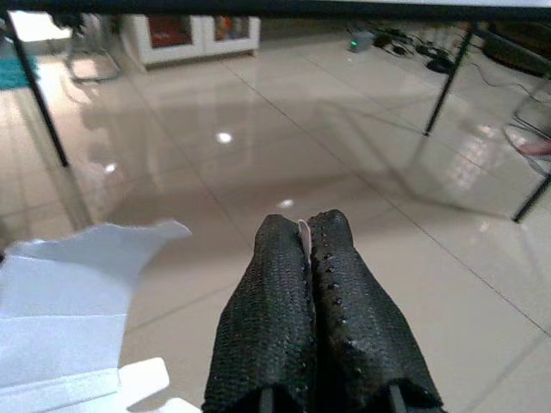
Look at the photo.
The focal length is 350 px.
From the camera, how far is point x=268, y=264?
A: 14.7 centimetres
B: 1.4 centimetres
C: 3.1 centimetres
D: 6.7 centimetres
D
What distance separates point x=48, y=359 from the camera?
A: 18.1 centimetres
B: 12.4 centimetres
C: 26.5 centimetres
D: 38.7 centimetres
B
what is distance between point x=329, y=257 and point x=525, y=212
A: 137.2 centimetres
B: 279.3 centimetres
A
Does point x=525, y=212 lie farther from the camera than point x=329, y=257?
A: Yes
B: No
A
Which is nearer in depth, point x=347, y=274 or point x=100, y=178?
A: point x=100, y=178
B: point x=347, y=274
B
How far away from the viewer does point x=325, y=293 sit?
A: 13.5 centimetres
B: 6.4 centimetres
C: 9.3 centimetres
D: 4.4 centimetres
B
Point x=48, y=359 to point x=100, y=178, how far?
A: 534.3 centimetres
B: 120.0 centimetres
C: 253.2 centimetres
B
